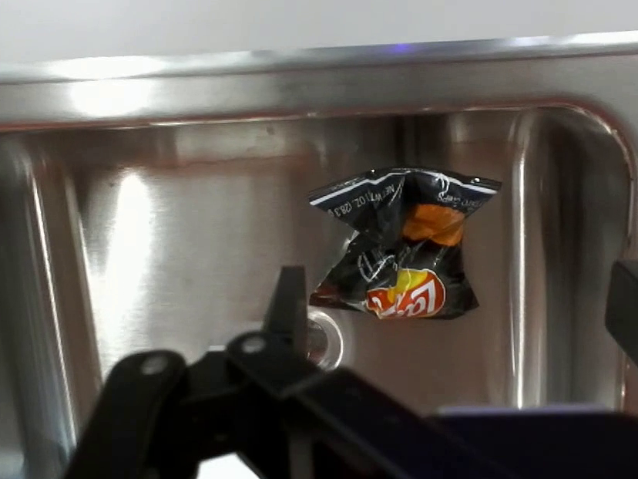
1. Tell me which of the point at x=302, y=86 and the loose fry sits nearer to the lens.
Not visible
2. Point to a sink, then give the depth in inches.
x=253, y=89, 11.7 inches
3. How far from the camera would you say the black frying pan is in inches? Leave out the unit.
No black frying pan visible
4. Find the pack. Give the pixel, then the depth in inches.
x=408, y=246, 15.4 inches
